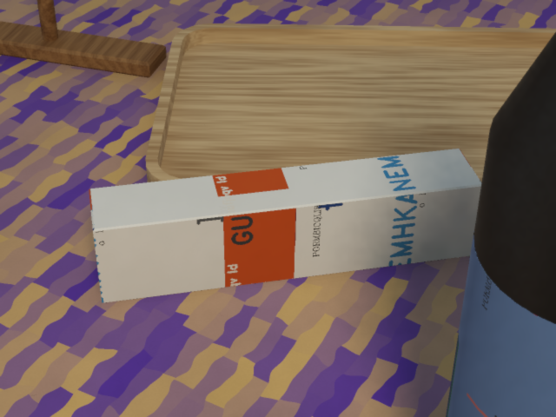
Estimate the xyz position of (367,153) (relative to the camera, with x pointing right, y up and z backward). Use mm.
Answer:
(53, 33, -608)

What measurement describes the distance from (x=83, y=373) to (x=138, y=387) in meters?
0.027

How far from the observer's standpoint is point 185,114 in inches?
25.31

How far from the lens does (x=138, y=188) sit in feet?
1.646

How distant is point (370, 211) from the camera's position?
50.2 cm

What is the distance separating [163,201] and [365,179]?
0.101m

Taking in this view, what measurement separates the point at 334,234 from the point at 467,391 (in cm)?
19.8

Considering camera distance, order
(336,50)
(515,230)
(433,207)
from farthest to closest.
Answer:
1. (336,50)
2. (433,207)
3. (515,230)

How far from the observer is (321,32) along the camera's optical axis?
716mm

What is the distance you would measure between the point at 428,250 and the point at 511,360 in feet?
0.778

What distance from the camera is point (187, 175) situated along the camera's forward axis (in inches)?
23.14

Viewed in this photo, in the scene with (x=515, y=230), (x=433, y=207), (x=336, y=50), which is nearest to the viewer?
(x=515, y=230)

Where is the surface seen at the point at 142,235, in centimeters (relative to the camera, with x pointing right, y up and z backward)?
(-6.4, -1.3, -48.2)

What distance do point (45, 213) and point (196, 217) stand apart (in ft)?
0.392

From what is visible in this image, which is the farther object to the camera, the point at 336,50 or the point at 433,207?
the point at 336,50

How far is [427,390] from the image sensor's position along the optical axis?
0.456 metres

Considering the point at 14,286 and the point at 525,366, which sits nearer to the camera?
the point at 525,366

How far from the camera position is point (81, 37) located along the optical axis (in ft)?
2.322

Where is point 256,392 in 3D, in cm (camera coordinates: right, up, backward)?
(-1.0, -8.2, -45.5)

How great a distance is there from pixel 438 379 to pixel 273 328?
82mm

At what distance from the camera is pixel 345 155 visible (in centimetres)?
60.5

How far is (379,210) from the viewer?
1.649 feet

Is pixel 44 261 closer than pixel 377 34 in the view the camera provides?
Yes
